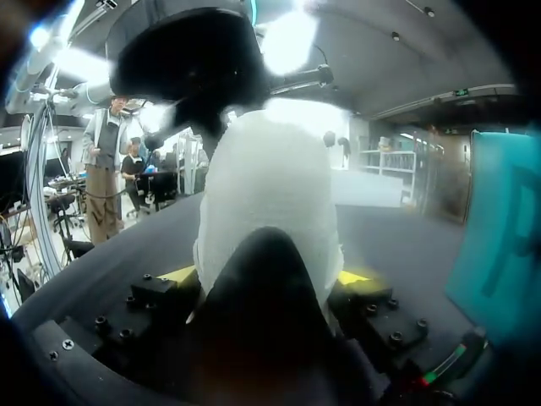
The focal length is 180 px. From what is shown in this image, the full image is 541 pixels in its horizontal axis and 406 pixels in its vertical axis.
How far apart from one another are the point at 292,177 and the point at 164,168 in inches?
101.75

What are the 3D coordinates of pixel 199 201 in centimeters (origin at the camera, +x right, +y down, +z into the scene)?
(-16.7, -0.9, 43.5)

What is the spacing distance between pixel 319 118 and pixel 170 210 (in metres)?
4.820

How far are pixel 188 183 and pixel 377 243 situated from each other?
2.256 m

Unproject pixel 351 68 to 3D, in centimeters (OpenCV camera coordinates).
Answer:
(187.1, -295.5, 265.4)

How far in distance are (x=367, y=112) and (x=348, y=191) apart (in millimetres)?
5189

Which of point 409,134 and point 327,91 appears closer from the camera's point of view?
point 409,134

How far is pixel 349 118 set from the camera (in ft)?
13.704

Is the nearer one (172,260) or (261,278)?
(261,278)

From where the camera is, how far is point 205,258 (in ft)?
0.249

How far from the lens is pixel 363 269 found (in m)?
0.159

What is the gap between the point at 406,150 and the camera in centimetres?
256.4

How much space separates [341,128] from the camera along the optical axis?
4.270 m

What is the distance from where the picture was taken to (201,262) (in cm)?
7.9

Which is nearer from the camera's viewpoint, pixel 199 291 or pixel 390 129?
pixel 199 291

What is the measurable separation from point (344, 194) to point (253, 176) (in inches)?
18.02

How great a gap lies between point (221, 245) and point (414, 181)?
12.341 ft

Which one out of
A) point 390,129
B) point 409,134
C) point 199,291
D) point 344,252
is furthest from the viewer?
point 390,129

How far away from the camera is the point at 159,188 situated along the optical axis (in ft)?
6.956

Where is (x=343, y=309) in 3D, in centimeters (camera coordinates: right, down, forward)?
(3.7, 4.9, 6.7)

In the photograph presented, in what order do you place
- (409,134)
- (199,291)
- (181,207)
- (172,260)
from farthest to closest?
(409,134), (181,207), (172,260), (199,291)

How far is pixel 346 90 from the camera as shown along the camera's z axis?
364.3 cm

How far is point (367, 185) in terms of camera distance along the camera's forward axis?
1.507ft
